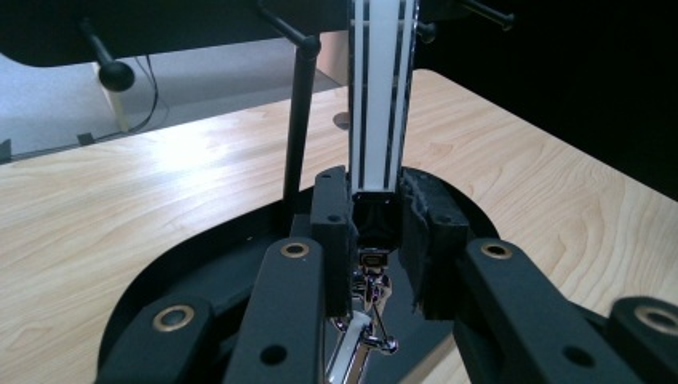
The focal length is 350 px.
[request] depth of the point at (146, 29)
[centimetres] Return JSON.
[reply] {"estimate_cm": 12.5}
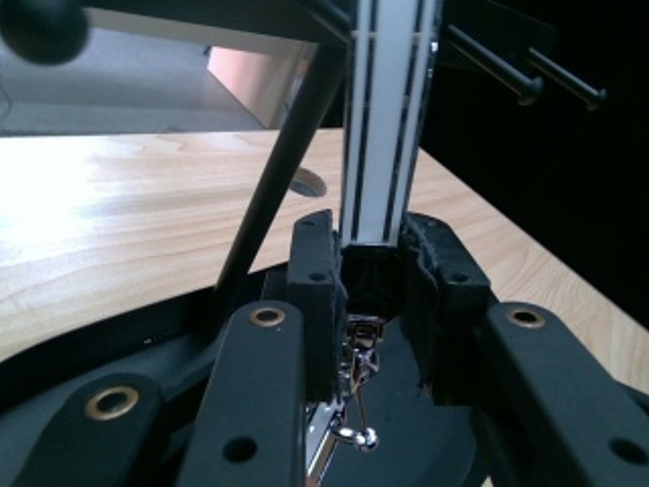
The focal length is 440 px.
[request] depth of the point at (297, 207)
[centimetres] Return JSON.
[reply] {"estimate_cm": 37.8}
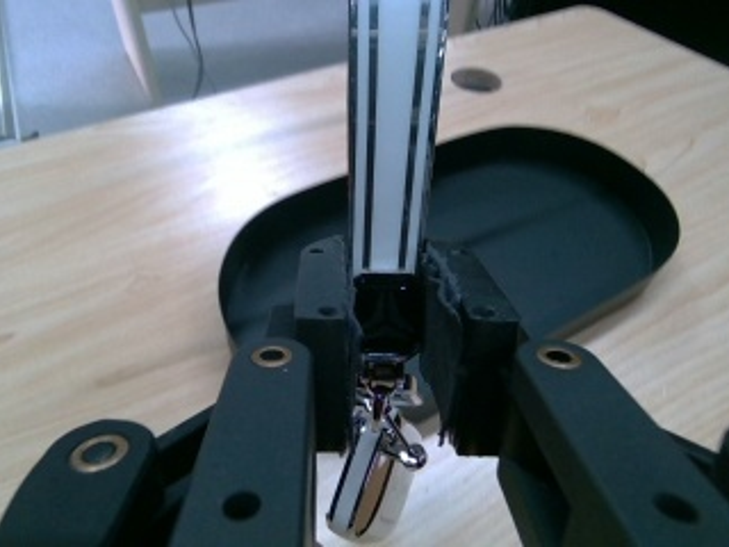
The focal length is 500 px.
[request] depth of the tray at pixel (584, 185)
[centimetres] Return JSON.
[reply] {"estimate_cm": 37.7}
